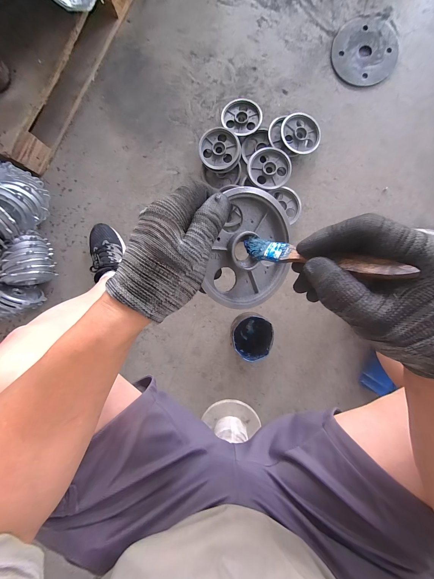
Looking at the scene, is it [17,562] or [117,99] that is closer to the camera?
[17,562]

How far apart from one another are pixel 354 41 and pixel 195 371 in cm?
115.5

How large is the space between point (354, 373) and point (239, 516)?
1.930ft

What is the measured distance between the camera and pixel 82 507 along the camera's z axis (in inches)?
9.90

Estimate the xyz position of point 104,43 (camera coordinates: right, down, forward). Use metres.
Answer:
(-0.358, -0.780, 0.690)

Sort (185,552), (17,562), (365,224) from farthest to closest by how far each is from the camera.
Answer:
(185,552) → (17,562) → (365,224)

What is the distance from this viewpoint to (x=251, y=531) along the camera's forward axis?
268mm

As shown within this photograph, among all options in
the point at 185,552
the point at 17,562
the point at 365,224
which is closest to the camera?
the point at 365,224

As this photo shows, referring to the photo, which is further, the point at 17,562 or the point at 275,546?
the point at 275,546

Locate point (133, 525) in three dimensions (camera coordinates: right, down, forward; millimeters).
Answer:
(-108, 304, 281)

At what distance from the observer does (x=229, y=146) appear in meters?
0.670

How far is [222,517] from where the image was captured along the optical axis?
0.278m

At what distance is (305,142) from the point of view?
0.671 meters

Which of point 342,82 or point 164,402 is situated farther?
point 342,82

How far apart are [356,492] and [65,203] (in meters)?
1.001

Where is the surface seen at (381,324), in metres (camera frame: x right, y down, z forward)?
(0.111, 0.023, 0.147)

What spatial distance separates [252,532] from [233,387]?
0.456 m

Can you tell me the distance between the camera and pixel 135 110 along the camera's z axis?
71.3 centimetres

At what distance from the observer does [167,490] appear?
12.65 inches

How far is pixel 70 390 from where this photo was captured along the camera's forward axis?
174 mm

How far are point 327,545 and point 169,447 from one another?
250 millimetres

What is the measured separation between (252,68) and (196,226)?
0.839 metres

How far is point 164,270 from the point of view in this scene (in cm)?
16.5
